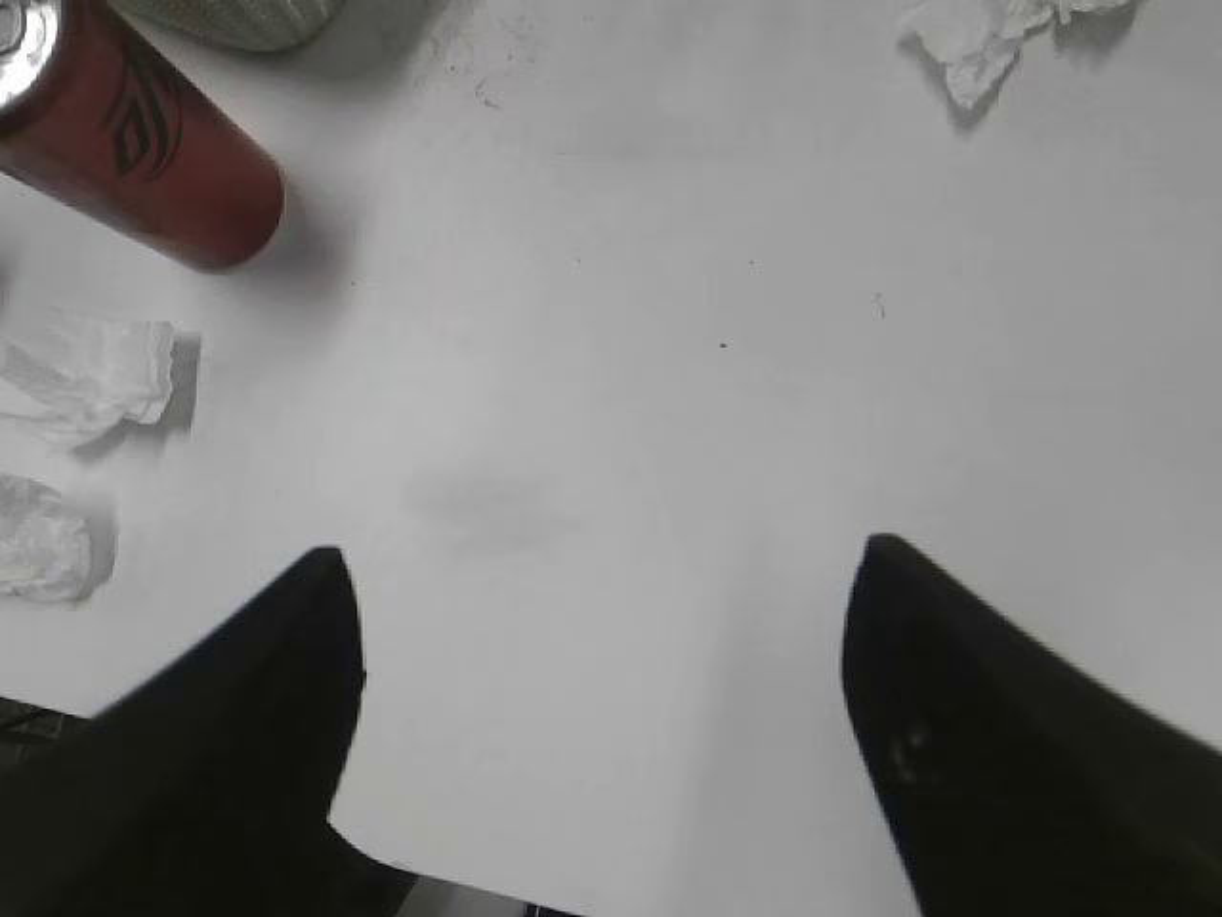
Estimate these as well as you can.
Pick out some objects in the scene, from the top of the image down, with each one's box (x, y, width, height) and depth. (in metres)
- red can: [0, 0, 284, 269], 0.255 m
- crumpled white tissue: [0, 309, 174, 140], 0.359 m
- crumpled white tissue: [0, 474, 94, 128], 0.349 m

